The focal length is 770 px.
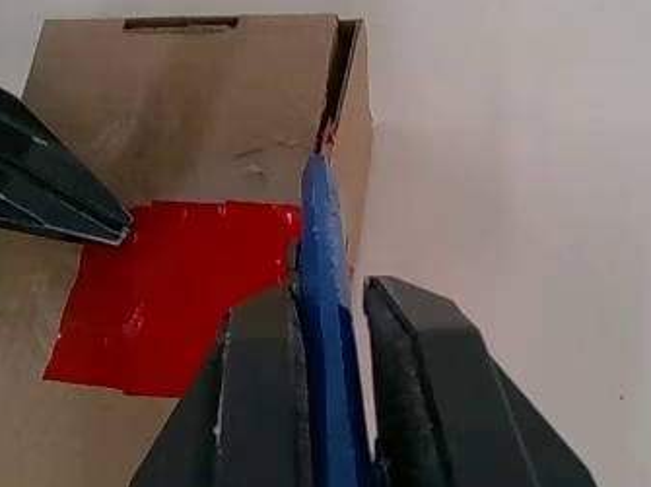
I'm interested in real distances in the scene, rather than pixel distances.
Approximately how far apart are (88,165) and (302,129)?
0.180 ft

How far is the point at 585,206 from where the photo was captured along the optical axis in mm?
228

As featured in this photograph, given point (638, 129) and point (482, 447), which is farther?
point (638, 129)

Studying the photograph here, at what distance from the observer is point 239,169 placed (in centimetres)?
17.8

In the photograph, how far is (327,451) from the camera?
0.069 meters

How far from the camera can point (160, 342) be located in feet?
0.547

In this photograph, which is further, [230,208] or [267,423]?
[230,208]

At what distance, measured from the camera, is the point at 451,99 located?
0.250 metres

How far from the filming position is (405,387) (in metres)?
0.074

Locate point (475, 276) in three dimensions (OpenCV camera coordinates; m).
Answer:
(0.044, 0.009, 0.228)

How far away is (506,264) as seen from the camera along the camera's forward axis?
0.227 metres

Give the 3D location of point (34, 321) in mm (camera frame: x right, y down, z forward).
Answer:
(-67, 18, 175)

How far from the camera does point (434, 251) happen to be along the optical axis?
233 millimetres

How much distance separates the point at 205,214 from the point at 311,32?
0.053 m

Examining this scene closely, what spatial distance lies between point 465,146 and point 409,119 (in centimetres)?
2.1

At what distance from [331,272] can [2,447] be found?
0.354 feet

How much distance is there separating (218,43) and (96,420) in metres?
0.096

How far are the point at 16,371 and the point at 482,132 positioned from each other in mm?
153

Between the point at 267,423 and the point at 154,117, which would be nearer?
the point at 267,423

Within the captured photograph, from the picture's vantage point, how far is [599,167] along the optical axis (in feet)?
0.759

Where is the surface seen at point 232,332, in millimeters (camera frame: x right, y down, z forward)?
(-10, 9, 80)
